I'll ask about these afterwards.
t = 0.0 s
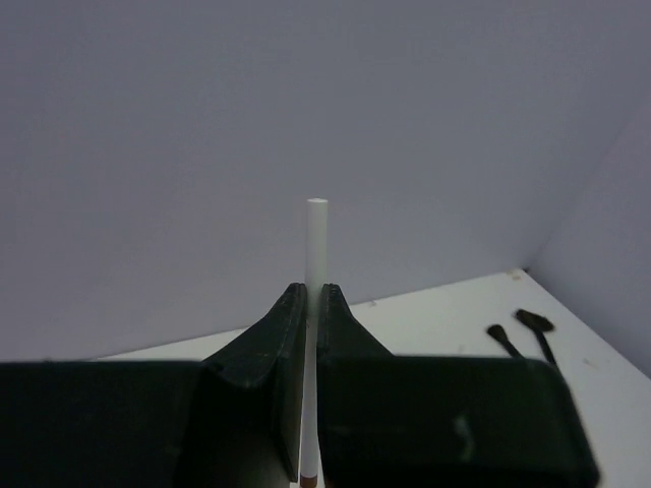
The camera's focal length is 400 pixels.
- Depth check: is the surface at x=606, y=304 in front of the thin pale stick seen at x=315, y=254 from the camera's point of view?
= Nope.
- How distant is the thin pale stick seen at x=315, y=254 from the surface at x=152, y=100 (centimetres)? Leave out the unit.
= 30.8
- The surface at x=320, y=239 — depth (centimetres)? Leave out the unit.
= 14.8
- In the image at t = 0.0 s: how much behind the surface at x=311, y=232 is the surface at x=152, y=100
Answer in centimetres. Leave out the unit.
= 22.2
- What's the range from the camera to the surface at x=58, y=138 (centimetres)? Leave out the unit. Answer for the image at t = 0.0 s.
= 35.1
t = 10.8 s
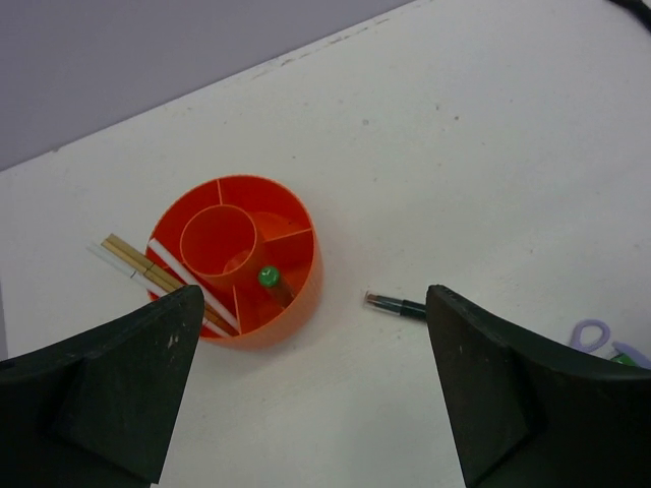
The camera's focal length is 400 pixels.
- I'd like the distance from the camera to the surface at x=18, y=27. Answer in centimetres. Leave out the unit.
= 39.2
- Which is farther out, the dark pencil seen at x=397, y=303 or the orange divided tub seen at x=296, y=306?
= dark pencil
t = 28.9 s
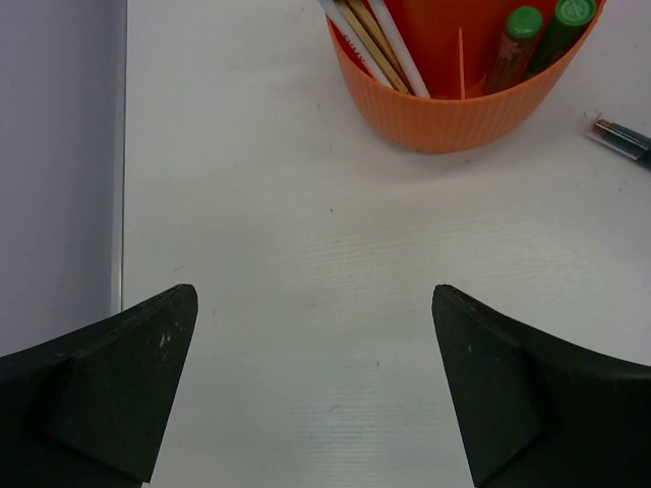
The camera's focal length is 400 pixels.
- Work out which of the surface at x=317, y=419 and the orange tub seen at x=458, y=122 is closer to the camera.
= orange tub seen at x=458, y=122
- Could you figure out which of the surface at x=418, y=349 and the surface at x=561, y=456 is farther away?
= surface at x=418, y=349
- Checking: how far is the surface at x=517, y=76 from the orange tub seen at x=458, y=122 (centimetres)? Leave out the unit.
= 5.2
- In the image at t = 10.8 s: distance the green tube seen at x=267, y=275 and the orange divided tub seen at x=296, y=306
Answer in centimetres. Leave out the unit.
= 3.4
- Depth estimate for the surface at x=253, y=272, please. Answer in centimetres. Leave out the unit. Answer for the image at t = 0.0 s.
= 56.0
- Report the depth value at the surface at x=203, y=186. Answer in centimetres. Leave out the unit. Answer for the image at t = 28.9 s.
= 33.0
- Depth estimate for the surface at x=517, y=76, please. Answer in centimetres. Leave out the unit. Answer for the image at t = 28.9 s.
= 23.4
